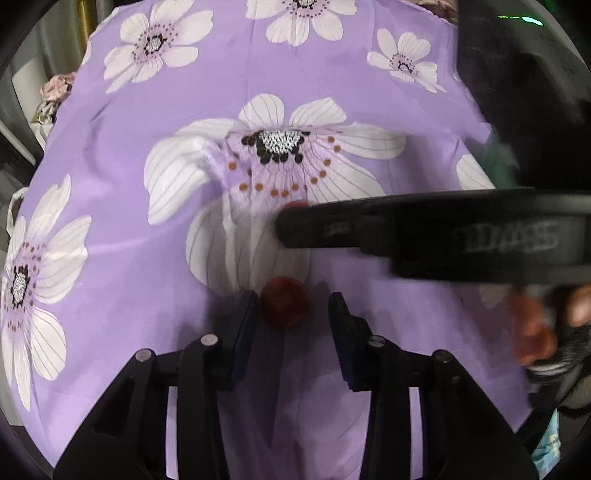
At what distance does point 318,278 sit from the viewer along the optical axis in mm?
141

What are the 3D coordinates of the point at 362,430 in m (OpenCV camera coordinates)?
(0.039, 0.110, 0.094)

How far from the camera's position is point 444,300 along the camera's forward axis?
13.9cm

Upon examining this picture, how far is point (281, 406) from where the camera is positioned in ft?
0.33

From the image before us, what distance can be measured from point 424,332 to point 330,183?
0.13 m

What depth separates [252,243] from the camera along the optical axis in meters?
0.14

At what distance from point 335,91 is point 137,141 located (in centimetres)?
25.9

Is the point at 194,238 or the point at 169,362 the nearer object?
the point at 169,362

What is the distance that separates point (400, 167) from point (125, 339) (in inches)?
9.90

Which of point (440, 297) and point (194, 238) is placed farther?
point (440, 297)

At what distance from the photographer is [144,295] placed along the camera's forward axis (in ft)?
0.37

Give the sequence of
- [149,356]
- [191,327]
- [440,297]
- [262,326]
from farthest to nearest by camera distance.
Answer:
[440,297]
[262,326]
[191,327]
[149,356]

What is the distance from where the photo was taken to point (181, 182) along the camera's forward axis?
0.434 ft

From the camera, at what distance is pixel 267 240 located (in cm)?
14.8

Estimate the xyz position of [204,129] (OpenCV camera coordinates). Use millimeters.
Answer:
(-92, -112, 194)

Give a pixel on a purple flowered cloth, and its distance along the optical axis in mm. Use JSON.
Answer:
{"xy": [110, 206], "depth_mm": 145}

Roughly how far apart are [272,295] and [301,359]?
0.04 metres

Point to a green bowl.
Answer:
(496, 166)

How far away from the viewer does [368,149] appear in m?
0.17
